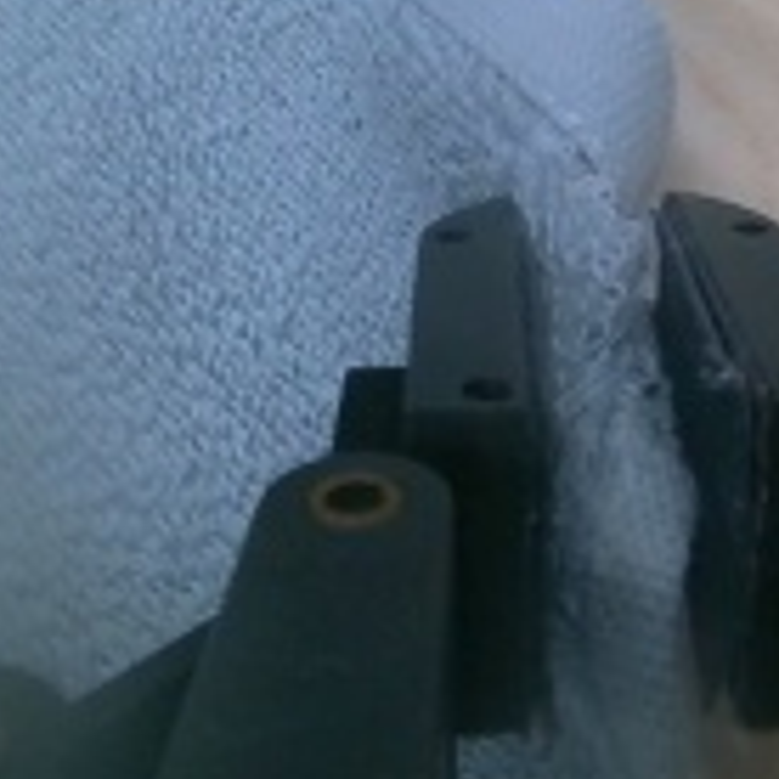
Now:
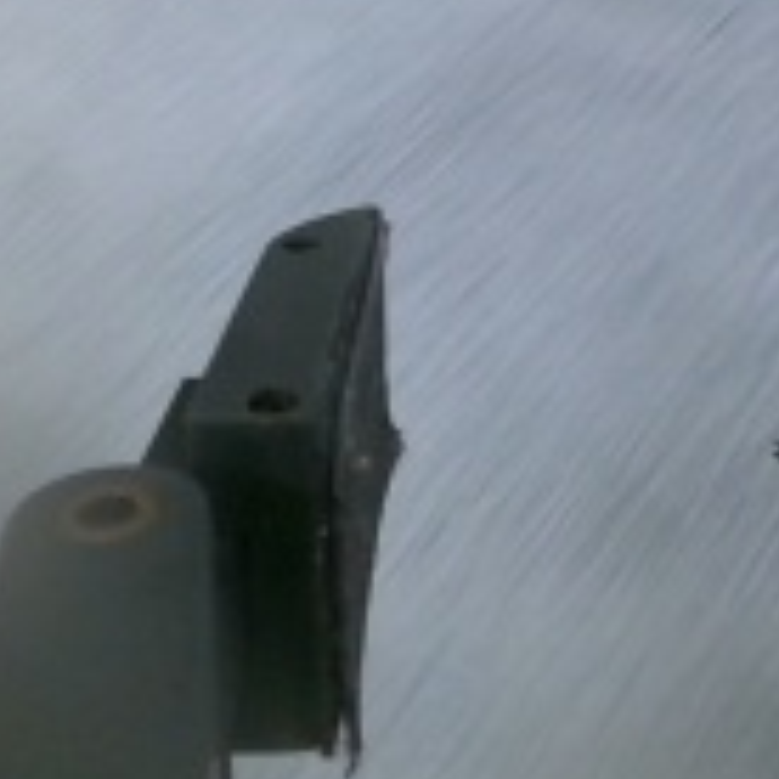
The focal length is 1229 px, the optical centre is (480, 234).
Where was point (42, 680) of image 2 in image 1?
on the gripper
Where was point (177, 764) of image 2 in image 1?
on the gripper
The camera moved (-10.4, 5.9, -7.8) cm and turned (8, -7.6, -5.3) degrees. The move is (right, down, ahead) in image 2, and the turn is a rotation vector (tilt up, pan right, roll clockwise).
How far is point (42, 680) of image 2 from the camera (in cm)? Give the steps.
Match in image 1: it moves with the camera, so can't triangulate
Depth: about 5.7 cm
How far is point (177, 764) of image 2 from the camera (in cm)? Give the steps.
Match in image 1: it moves with the camera, so can't triangulate
Depth: about 5.2 cm
